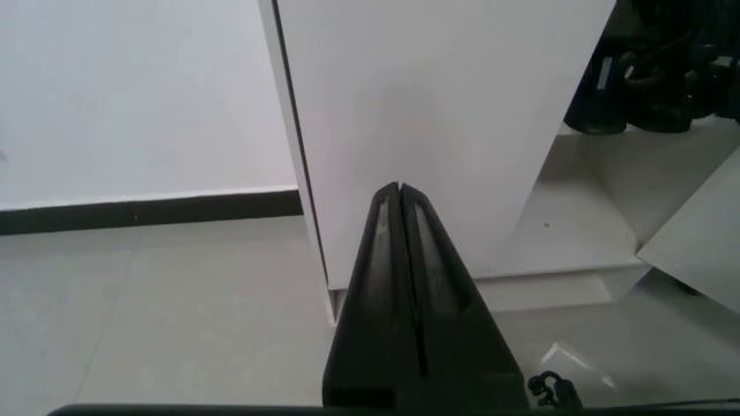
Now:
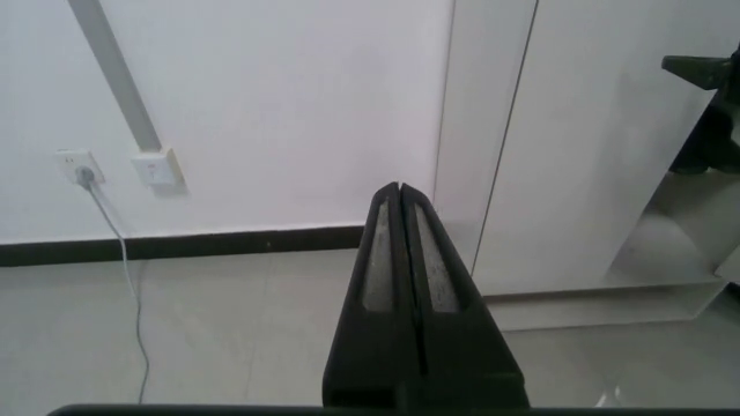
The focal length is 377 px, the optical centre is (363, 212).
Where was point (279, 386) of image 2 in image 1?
[110, 392]
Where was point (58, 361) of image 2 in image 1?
out of view
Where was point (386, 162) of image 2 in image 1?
[248, 113]
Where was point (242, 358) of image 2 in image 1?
[74, 357]
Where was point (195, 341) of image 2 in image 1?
[25, 335]
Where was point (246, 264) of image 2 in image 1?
[107, 239]
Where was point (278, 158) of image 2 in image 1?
[102, 110]
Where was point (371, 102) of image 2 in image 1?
[201, 28]
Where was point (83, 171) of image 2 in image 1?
out of view
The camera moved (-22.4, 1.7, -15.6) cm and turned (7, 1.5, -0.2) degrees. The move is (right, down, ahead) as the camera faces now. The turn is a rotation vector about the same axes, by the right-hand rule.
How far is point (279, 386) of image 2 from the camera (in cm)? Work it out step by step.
Match in image 1: (110, 392)
Lens distortion: small
Corrected for the turn = (110, 392) rotated by (-7, -1.5, 0.2) degrees = (76, 456)
Shift in x = 76 − 279 = -203 px
Pixels from centre = 76 − 363 = -287 px
Depth = (focal length × move right − pixels from centre × move ahead) / shift = (377 × (-22.4) − (-287) × (-15.6)) / (-203) = (-8444.8 − 4477.2) / (-203) = -12922 / (-203) = 63.7 cm
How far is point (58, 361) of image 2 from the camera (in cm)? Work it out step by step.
Match in image 1: out of view, so can't triangulate
Depth ≈ 66.1 cm
